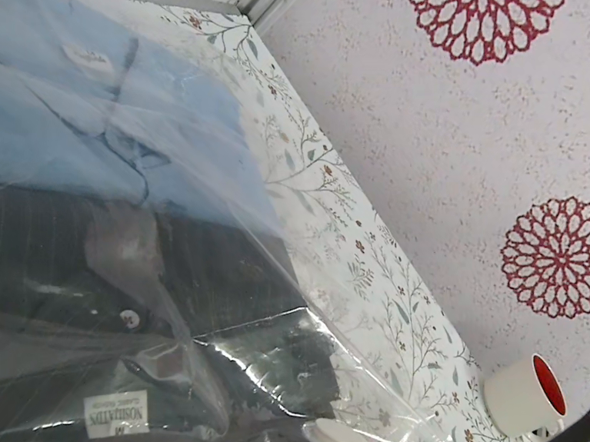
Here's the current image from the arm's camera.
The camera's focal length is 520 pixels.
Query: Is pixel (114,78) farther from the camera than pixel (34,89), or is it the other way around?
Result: Pixel (114,78)
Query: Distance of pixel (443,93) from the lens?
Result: About 69.4 cm
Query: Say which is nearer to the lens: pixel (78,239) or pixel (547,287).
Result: Pixel (78,239)
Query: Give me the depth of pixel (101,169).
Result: About 36.8 cm
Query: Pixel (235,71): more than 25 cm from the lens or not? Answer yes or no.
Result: Yes
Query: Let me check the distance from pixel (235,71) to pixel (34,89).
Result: About 27.3 cm
